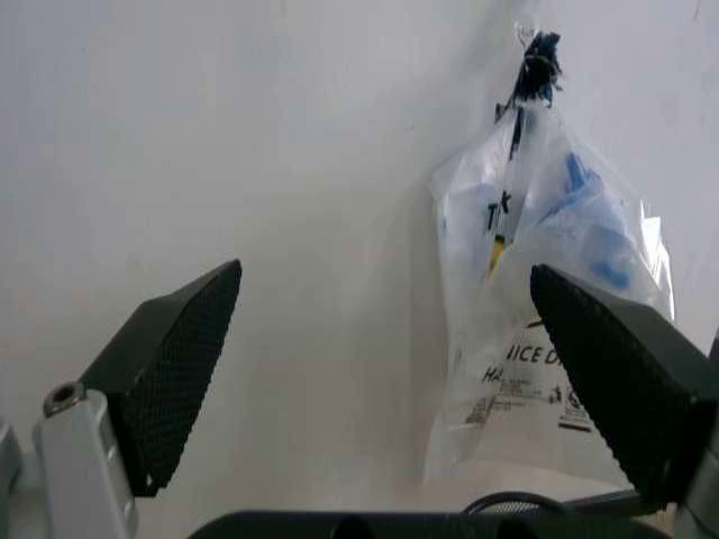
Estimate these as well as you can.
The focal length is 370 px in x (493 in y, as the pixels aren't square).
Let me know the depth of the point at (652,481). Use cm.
7.9 cm
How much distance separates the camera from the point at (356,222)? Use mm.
464 mm
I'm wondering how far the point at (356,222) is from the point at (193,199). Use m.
0.192 m
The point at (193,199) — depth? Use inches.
16.2 in
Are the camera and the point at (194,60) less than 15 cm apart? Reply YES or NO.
NO
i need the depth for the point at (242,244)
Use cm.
43.8 cm
